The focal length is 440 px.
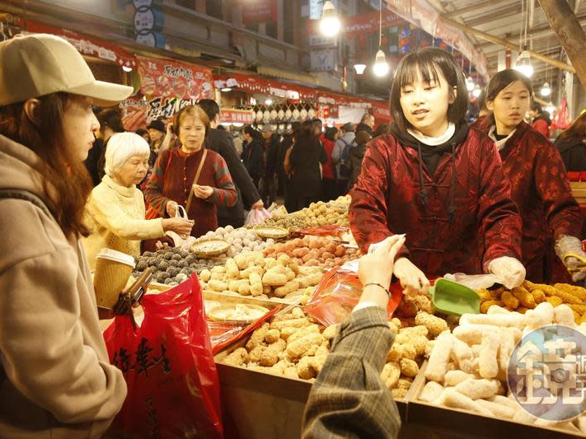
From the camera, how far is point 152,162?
793cm

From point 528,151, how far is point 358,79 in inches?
1431

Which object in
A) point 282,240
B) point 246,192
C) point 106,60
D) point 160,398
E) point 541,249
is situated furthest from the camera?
point 106,60

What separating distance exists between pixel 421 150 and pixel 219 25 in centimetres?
2136

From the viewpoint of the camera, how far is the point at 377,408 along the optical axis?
973 millimetres

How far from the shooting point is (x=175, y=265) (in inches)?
129

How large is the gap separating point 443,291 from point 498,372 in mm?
522

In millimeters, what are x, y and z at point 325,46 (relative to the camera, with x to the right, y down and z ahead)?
(2121, -11139, 28647)

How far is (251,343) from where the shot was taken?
6.66 ft

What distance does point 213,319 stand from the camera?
2.29 meters

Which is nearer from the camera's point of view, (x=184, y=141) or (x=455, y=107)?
(x=455, y=107)

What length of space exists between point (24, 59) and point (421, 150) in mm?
1788

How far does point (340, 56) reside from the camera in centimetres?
3264

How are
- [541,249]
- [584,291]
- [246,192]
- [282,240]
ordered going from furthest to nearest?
[246,192]
[282,240]
[541,249]
[584,291]

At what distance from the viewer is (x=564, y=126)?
12.2 metres

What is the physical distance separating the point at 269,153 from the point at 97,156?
585 cm

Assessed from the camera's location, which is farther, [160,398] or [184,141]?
[184,141]

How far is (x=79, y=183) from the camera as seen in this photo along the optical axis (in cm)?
133

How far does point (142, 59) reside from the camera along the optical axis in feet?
28.3

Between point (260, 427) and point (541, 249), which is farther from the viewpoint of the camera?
point (541, 249)

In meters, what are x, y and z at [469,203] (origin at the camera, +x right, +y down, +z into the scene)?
(0.91, -0.08, 2.30)

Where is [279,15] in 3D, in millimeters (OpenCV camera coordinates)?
(-811, -12545, 27311)

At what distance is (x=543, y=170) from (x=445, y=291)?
1529 millimetres
